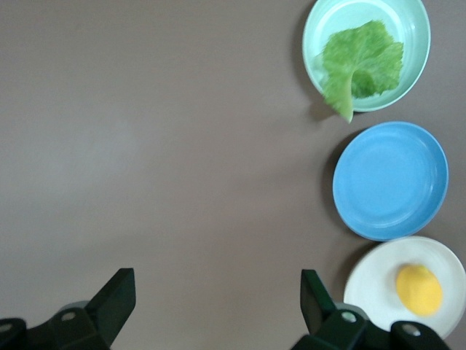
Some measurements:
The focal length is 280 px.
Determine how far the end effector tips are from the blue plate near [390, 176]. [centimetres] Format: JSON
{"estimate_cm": 41.7}
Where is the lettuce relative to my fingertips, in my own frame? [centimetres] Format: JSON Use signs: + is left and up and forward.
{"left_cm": -20.2, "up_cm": 22.4, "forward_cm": 28.4}
